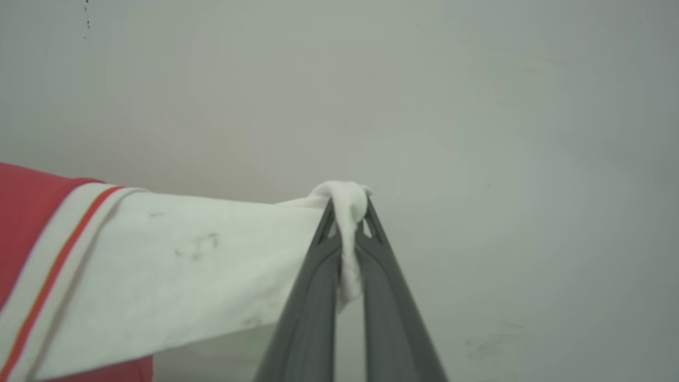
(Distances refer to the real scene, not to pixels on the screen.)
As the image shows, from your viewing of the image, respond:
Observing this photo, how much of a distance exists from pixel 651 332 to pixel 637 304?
0.274ft

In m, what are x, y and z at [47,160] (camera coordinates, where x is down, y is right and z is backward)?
(-0.043, -0.412, -0.387)

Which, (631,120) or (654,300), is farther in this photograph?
(654,300)

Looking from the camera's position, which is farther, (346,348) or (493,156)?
(346,348)

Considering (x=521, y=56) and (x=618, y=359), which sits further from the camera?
(x=618, y=359)

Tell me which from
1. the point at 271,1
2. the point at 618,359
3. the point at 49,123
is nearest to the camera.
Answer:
the point at 271,1

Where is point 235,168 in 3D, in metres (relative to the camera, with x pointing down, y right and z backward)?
(-0.030, -0.139, -0.380)

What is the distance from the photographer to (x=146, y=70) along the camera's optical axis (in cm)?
34.9

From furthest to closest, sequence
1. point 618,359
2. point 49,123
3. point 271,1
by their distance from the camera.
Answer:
point 618,359, point 49,123, point 271,1

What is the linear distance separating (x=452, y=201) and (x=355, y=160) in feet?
0.48

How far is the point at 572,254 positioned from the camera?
398mm

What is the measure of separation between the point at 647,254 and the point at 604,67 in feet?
0.96

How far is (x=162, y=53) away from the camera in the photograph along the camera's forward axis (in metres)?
0.34

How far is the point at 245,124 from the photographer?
365mm

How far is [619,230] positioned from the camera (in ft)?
1.26

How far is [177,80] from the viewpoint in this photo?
0.35 meters

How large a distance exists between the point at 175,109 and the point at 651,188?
658 mm

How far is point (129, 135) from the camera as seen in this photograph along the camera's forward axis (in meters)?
0.37

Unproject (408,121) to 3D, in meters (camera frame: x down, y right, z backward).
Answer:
(-0.091, 0.090, -0.360)

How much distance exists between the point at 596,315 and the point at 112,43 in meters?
0.81

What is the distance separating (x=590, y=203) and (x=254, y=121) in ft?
1.56

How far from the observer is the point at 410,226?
396 mm

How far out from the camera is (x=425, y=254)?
0.41 meters
